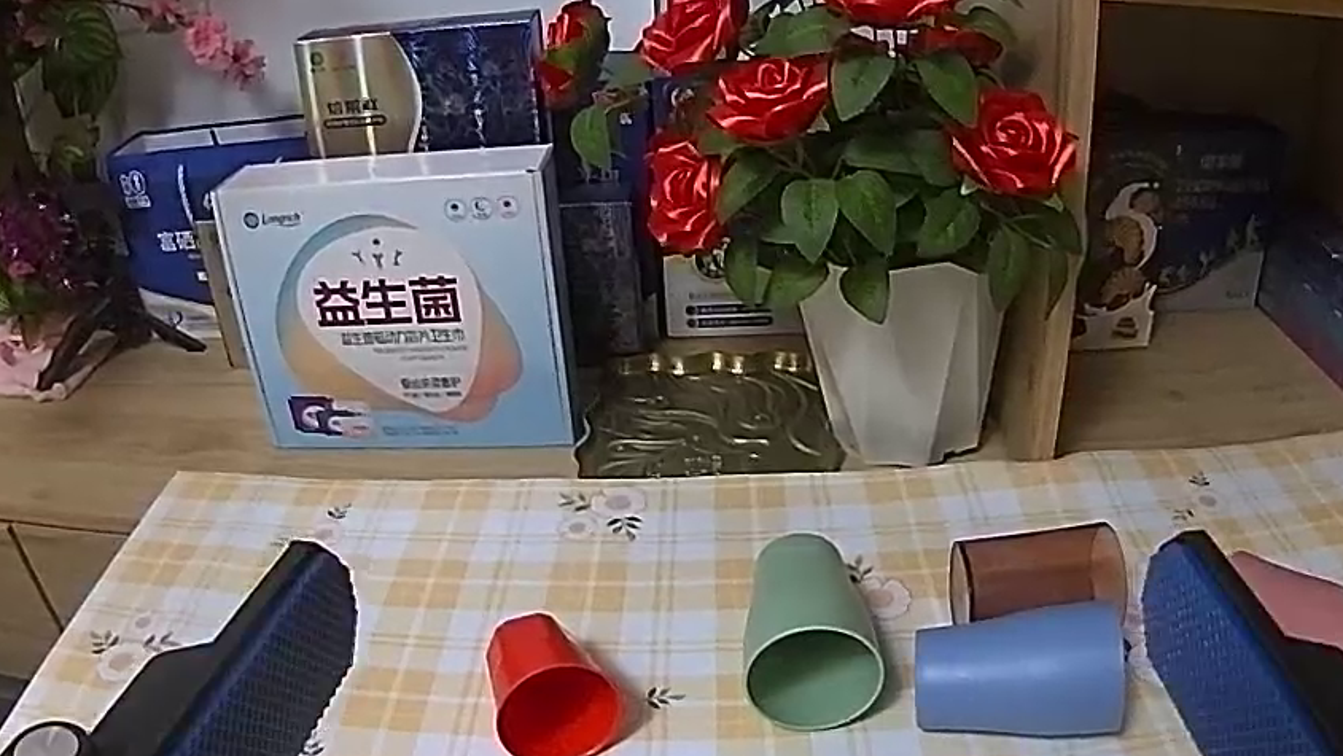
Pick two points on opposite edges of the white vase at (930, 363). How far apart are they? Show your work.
Physical size ≈ 12.8 cm
Opposite edges: (818, 371), (993, 360)
Size in the image = √((993 - 818)² + (371 - 360)²) = 175 px
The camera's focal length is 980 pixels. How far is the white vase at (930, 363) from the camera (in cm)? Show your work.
Depth = focal length × physical size / size in the image = 980 × 12.8 / 175 = 71.7 cm
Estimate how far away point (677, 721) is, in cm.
48.2
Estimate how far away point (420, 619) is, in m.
0.552
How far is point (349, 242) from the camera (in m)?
0.708
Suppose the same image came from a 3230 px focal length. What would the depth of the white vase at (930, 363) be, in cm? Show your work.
Depth = focal length × physical size / size in the image = 3230 × 12.8 / 175 = 236.3 cm
